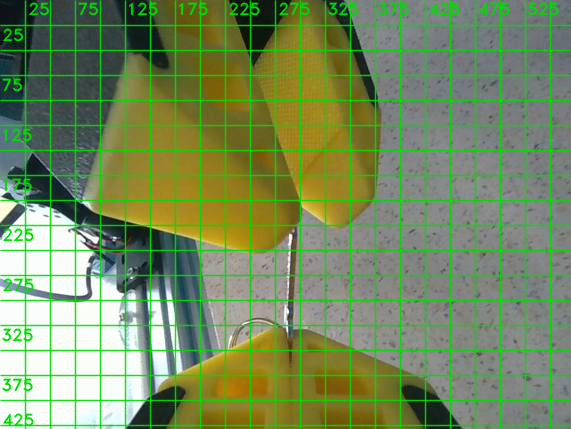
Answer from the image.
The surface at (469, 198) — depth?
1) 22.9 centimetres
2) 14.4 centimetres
1)

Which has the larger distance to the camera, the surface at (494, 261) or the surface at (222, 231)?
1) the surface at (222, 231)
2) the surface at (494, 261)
2)

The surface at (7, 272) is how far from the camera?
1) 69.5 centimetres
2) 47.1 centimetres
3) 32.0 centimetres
1)

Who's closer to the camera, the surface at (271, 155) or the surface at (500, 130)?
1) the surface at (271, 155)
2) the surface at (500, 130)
1)

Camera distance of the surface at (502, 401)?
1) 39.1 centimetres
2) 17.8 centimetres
2)

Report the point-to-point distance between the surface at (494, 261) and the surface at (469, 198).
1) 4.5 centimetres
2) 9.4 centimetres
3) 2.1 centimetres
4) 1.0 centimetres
1)

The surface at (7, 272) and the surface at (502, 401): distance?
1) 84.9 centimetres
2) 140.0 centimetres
1)

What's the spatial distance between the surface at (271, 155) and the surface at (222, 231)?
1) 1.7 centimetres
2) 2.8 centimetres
1)

